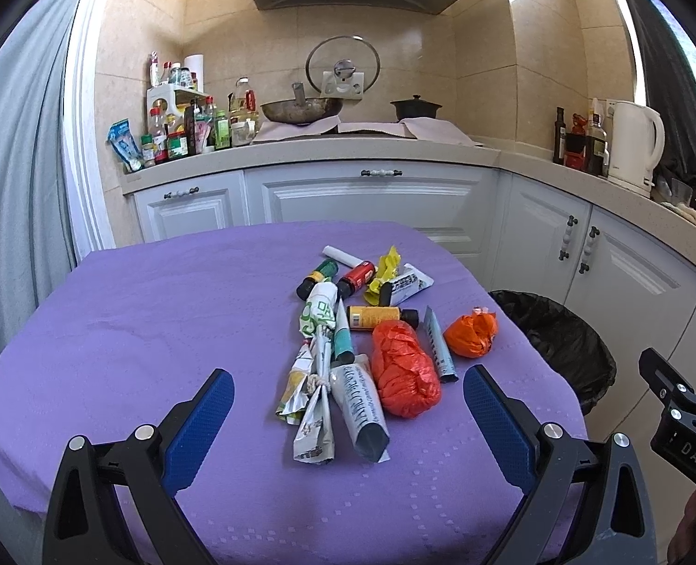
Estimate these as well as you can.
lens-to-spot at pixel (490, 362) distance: 22.7 cm.
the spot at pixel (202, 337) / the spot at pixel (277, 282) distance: 13.0 cm.
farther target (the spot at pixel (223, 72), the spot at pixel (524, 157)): The spot at pixel (223, 72).
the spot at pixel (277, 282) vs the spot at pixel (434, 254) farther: The spot at pixel (434, 254).
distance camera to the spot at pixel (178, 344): 25.3 cm.
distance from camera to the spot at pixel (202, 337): 26.5 cm.
